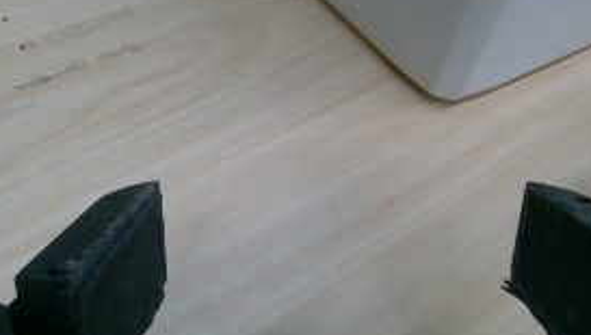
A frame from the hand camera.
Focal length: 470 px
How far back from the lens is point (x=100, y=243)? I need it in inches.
I'd say 2.9in.
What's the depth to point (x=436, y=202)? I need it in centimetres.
Roughly 16.4cm from the viewpoint.
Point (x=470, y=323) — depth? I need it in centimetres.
The depth is 13.8cm.
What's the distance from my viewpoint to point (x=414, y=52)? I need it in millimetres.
Point (x=414, y=52) sits about 181mm away.
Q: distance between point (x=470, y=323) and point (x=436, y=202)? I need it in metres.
Close to 0.043m.
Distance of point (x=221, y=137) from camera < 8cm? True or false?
false
